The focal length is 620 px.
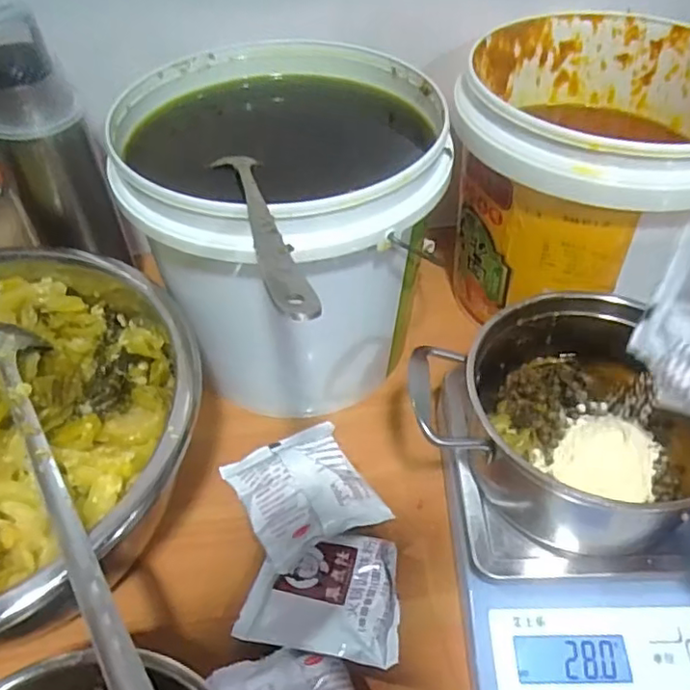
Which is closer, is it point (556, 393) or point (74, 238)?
point (556, 393)

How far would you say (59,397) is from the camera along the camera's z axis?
353 mm

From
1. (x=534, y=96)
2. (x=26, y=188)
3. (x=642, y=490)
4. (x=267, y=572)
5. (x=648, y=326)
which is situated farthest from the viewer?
(x=534, y=96)

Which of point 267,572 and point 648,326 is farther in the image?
point 267,572

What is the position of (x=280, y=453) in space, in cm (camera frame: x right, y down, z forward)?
(-4.4, 7.5, 42.8)

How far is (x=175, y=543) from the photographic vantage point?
1.332 ft

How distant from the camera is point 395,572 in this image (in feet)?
1.25

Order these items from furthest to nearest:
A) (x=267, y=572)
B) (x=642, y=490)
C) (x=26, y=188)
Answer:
(x=26, y=188) > (x=267, y=572) > (x=642, y=490)

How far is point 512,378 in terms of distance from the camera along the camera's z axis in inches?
15.75

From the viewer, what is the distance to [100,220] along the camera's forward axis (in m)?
0.47

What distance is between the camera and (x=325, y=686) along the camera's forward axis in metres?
0.33

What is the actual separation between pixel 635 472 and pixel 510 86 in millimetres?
330

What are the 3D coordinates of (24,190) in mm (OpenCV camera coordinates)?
(-230, -111, 443)

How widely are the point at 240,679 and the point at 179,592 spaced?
0.09m

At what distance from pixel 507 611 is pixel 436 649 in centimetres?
4.8

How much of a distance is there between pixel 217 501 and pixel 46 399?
138 millimetres

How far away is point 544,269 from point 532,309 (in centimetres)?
6.5

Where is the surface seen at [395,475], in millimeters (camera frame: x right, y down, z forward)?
(36, 92, 436)

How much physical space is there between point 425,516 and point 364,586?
7.3 cm

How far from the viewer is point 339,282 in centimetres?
37.1

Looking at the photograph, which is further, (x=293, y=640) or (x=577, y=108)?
(x=577, y=108)

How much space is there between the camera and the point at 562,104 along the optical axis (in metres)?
0.54

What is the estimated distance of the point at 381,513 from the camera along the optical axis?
396 millimetres
